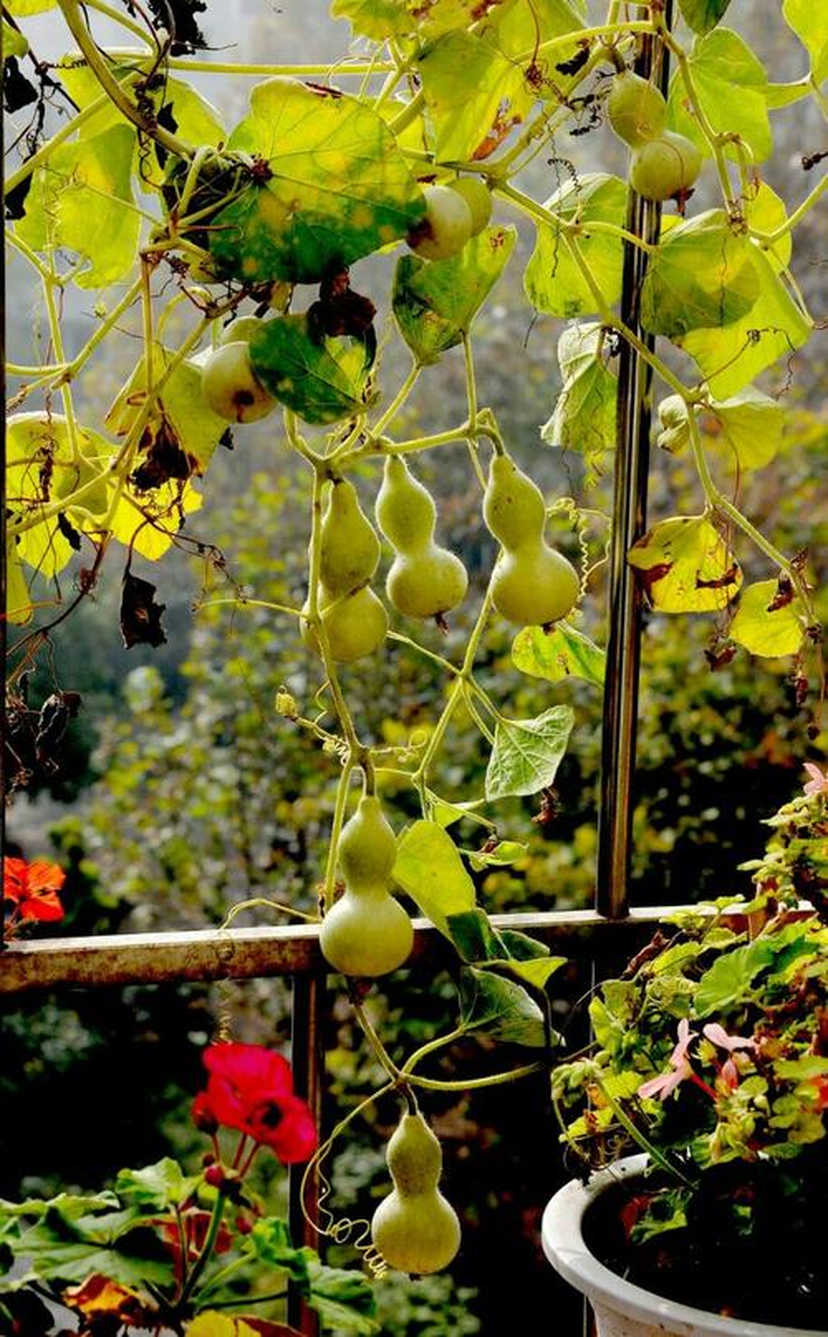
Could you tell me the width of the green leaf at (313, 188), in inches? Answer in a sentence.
The estimated width of the green leaf at (313, 188) is 4.3 inches.
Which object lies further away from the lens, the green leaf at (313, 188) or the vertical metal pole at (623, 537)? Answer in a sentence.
As for the green leaf at (313, 188) and the vertical metal pole at (623, 537), the farther away is the vertical metal pole.
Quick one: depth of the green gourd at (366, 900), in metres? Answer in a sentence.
The camera is separated from the green gourd at (366, 900) by 1.282 metres.
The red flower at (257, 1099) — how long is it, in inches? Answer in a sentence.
The actual length of the red flower at (257, 1099) is close to 2.9 inches.
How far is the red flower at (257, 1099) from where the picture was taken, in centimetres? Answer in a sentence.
Along the camera's viewing axis, the red flower at (257, 1099) is 118.2 centimetres out.
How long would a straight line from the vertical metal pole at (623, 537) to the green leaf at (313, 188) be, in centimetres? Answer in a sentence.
distance from the vertical metal pole at (623, 537) to the green leaf at (313, 188) is roughly 35.0 centimetres
